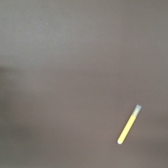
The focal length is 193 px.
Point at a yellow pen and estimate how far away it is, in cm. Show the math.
Pixel: (129, 125)
Edge pixels: (119, 143), (139, 105)
Apparent span = √((139 - 119)² + (143 - 105)²) = 43 px
Physical span ≈ 13.0 cm
Depth = focal length × physical span / apparent span = 193 × 13.0 / 43 = 58.3 cm
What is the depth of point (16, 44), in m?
0.560
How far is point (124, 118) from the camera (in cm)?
57.5
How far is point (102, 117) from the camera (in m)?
0.581
